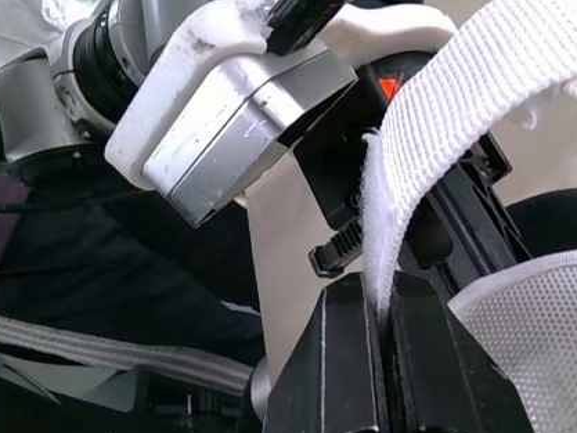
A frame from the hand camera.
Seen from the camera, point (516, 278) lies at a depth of 112 millimetres.
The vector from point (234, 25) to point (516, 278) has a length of 79 millimetres.
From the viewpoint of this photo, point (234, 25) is 112 millimetres away.
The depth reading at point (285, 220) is 304 millimetres.
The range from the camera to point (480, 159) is 153 millimetres.
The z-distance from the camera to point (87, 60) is 252 millimetres.
